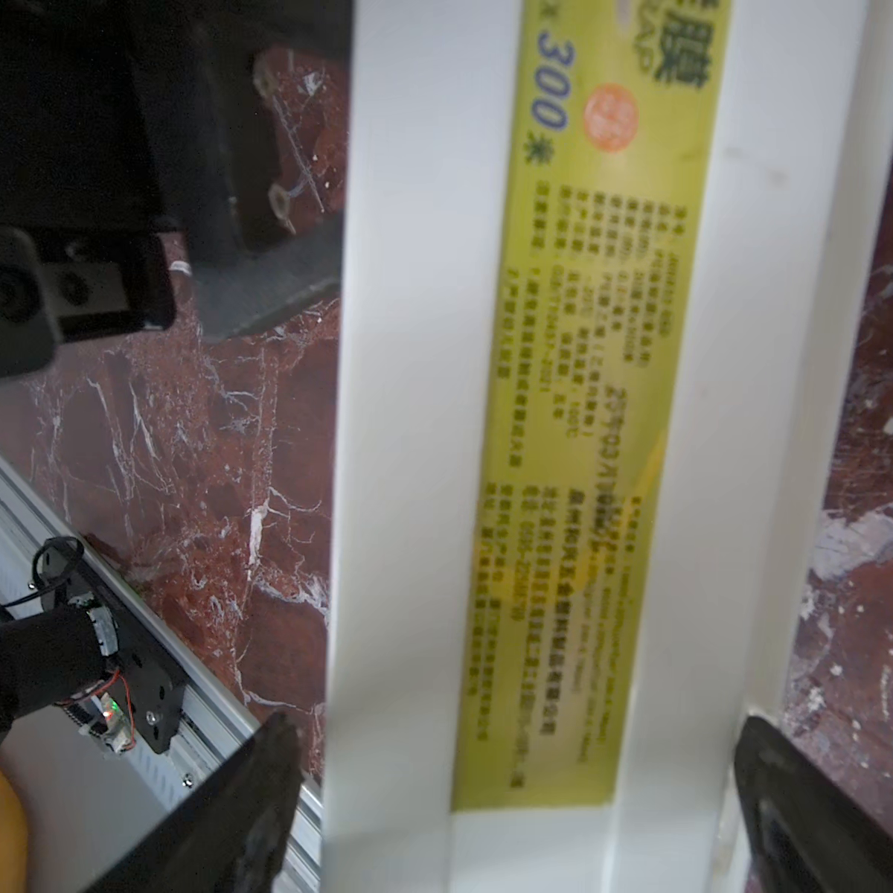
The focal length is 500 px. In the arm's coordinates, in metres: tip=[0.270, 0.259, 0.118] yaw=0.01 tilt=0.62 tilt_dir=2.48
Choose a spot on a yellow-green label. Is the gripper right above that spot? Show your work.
Yellow-green label: at (620, 66)
Going straight down, the gripper lands at: (517, 733)
Offset right in the picture ≈ 0.020 m
Offset up in the picture ≈ 0.101 m
Picture right, in the arm's axes = (cos(yaw), sin(yaw)) = (cos(0.01), sin(0.01)) = (1.000, 0.010)
Picture up, in the arm's axes = (-sin(yaw), cos(yaw)) = (-0.010, 1.000)
Move = offset right × picture right + offset up × picture up = 0.020 × (1.000, 0.010) + 0.101 × (-0.010, 1.000) = (0.019, 0.101) m
Goal = tip + move = (0.270, 0.259) + (0.019, 0.101) = (0.289, 0.360) m
Length of the move = √(0.019² + 0.101²) = 0.103 m
Lined up (within 0.02 m)? 0.103 ≥ 0.02, so no
